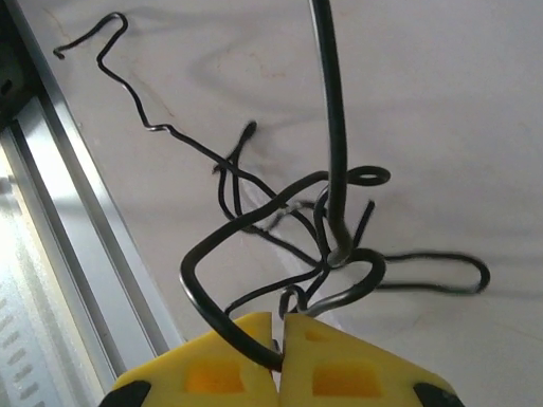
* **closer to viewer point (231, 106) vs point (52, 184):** point (231, 106)
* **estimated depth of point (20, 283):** 24.7 centimeters
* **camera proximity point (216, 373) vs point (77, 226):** point (216, 373)
